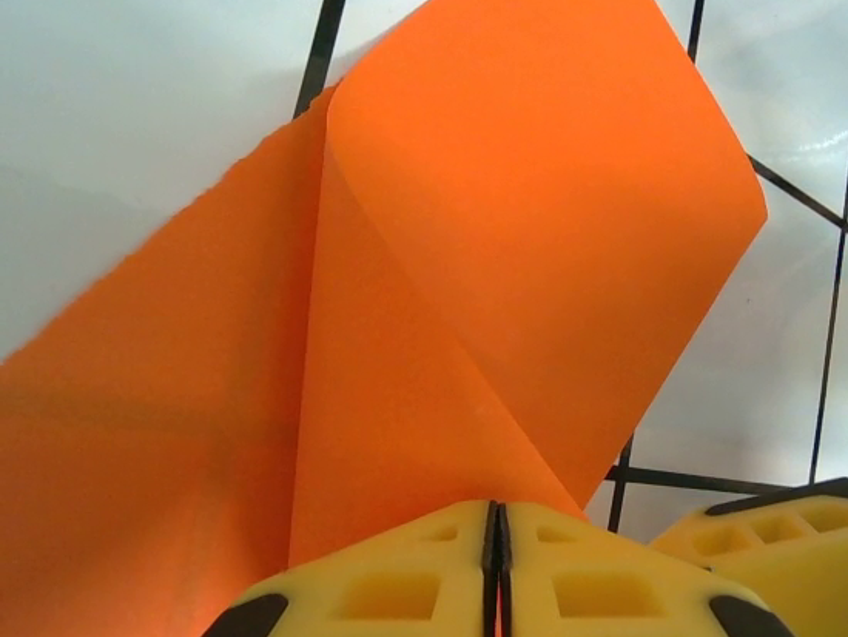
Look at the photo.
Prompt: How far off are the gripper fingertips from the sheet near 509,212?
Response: Something like 0.069 m.

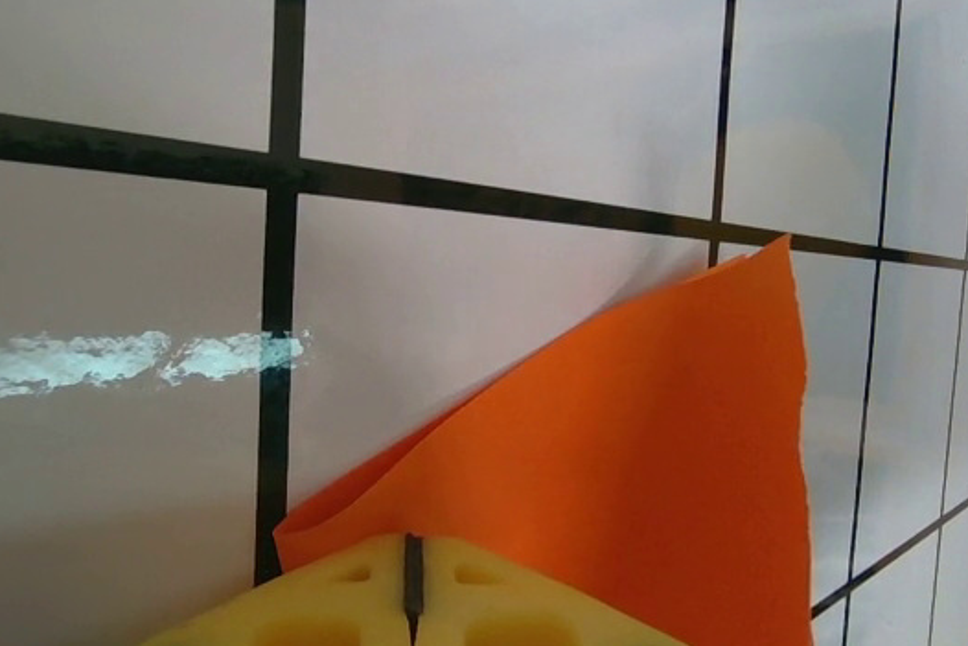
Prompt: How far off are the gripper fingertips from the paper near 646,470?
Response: Something like 0.052 m.

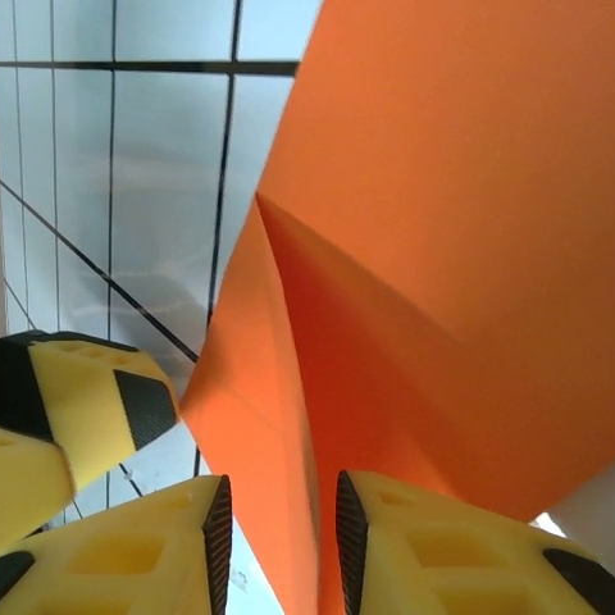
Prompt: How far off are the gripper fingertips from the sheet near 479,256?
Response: Something like 0.057 m.

